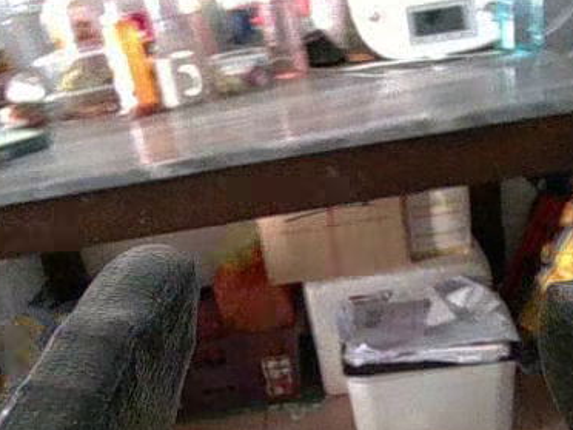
the point at x=305, y=241 or the point at x=43, y=144 in front - the point at x=43, y=144
estimated depth of the white bin at x=425, y=361 - 1.10 m
the white bin at x=425, y=361 / the point at x=355, y=339 distance - 0.14 m
the point at x=464, y=356 depth value - 1.09 m
line length the point at x=194, y=79 to the point at x=464, y=356 - 0.68 m
the point at x=250, y=67 camera range - 1.12 m
